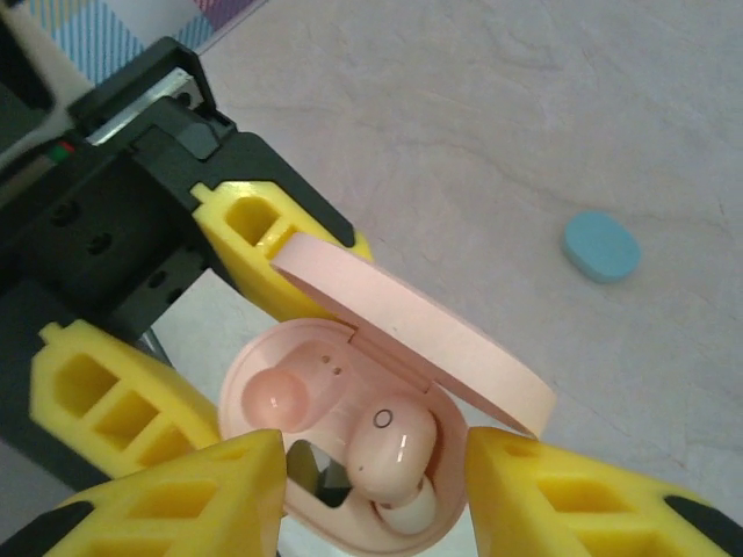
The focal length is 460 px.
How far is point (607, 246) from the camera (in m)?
0.35
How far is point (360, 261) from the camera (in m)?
0.08
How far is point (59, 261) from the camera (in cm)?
10.4
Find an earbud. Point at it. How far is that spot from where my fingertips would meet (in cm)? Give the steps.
Where the fingertips would meet: at (373, 452), depth ≈ 9.3 cm
Earbud: at (392, 440), depth ≈ 8.6 cm
Forward = object depth - fingertip depth = 8.6 - 9.3 = -0.7 cm
Right of the fingertips ≈ 0.4 cm
Down from the fingertips ≈ -0.5 cm
Total distance = sqrt(forward^2 + right^2 + down^2) = sqrt((-0.7)^2 + 0.4^2 + (-0.5)^2) = 0.9 cm
